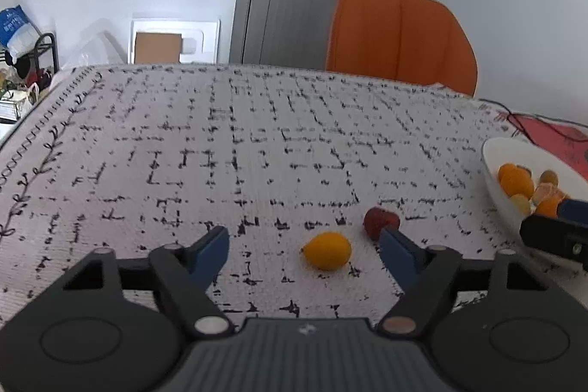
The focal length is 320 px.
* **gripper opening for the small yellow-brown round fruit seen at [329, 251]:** 3 centimetres
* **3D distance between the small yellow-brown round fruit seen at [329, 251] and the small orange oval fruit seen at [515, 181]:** 21 centimetres
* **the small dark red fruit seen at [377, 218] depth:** 21 centimetres
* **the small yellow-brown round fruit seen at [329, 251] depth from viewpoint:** 19 centimetres
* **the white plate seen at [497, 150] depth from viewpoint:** 32 centimetres
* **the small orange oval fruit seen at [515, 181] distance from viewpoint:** 27 centimetres
